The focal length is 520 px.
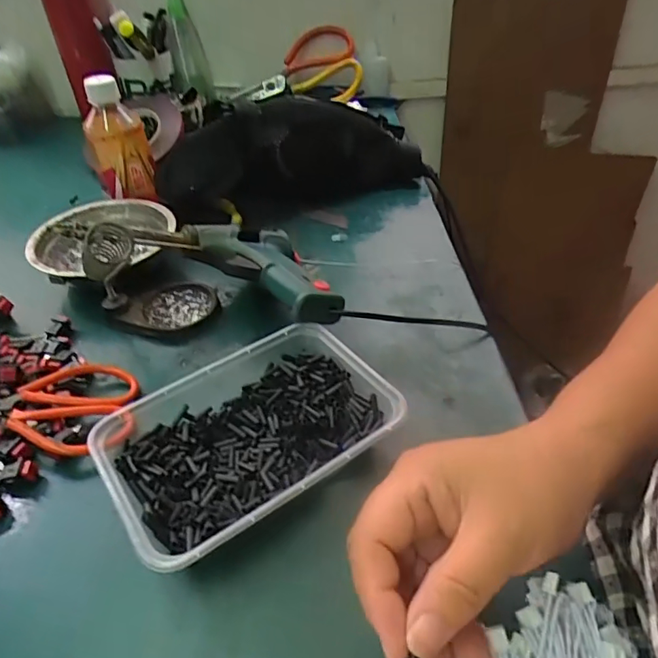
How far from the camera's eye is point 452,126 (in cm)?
84.2

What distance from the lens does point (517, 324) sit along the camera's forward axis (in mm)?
1062

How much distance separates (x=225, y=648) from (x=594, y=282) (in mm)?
972

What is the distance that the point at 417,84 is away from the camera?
28.56 inches

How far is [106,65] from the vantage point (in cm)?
70.8

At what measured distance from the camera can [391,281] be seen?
0.471 metres

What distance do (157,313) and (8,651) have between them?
253 mm

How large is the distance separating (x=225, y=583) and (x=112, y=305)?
248mm

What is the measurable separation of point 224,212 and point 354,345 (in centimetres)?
24.5

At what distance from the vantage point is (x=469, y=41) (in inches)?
26.89

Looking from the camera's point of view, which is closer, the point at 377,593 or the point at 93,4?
the point at 377,593

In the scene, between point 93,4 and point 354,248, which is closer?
point 354,248

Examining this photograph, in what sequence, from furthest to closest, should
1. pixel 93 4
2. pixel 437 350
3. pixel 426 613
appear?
pixel 93 4
pixel 437 350
pixel 426 613

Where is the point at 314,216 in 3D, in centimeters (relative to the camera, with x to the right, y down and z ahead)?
(-1.6, -11.9, 55.5)

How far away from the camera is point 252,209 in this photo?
54.3 cm

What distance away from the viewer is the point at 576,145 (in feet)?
2.575

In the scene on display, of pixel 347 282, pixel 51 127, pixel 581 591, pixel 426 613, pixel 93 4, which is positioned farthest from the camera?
pixel 51 127

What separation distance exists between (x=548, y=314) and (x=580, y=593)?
908mm

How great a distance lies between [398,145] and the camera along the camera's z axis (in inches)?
22.44

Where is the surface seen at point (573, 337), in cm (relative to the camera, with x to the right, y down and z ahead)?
(50.4, 1.8, 107.9)

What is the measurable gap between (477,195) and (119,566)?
73.6cm

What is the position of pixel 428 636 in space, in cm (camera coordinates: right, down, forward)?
(3.5, 10.8, 18.4)

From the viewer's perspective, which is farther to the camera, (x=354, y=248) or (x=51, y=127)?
(x=51, y=127)
